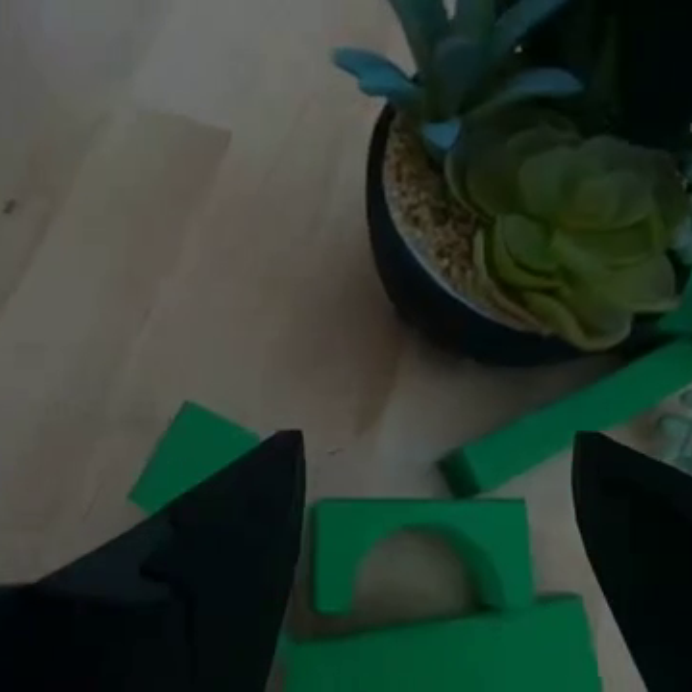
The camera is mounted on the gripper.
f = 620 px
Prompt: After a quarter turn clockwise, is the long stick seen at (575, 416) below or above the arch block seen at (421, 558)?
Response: Below.

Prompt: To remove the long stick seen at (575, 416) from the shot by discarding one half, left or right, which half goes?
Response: Right.

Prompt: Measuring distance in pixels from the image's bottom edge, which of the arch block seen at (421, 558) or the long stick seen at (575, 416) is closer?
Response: The arch block.

